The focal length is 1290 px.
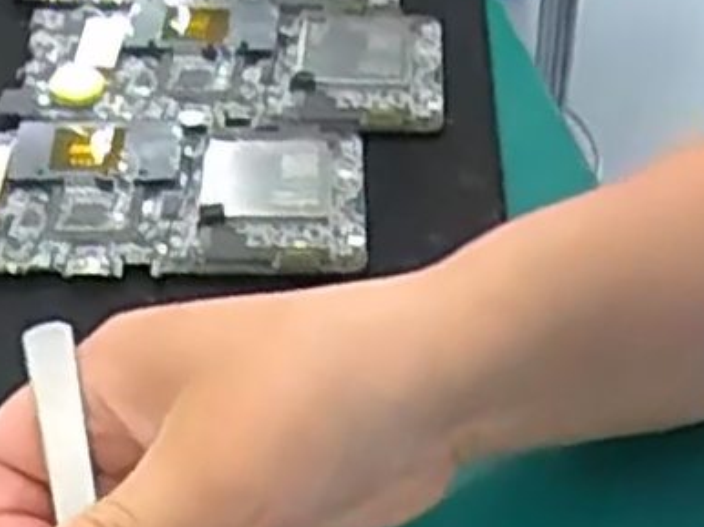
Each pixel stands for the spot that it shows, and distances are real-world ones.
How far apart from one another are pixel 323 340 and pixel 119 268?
0.130 metres

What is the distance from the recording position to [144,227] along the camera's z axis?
40.7 centimetres

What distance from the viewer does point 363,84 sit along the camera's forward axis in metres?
0.461

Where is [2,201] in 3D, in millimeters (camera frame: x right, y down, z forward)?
(-113, -20, 411)

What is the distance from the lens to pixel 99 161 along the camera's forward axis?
42.7 centimetres

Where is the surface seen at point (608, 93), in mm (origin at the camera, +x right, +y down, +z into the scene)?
(353, -234, 1839)

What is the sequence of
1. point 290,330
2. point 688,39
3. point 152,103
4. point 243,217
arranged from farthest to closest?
point 688,39 > point 152,103 > point 243,217 > point 290,330

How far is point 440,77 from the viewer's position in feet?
1.542

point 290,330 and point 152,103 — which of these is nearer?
point 290,330

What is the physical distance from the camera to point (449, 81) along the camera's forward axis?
475mm

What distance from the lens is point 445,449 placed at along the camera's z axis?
11.74 inches

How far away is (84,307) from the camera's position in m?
0.388

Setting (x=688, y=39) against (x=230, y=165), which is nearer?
(x=230, y=165)

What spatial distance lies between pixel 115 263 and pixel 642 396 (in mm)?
165

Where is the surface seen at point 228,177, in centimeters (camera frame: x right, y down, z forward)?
(-4.1, -2.8, 42.6)

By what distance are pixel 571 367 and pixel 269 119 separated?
0.184m

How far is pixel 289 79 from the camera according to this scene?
1.525 ft

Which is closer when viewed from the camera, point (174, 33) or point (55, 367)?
point (55, 367)

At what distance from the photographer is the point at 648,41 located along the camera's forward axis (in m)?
1.775

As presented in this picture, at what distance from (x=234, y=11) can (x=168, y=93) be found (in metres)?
0.053

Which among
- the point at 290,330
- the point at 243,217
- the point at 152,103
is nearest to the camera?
the point at 290,330

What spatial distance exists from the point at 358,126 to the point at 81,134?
0.310 feet

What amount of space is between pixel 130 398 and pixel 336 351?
47mm
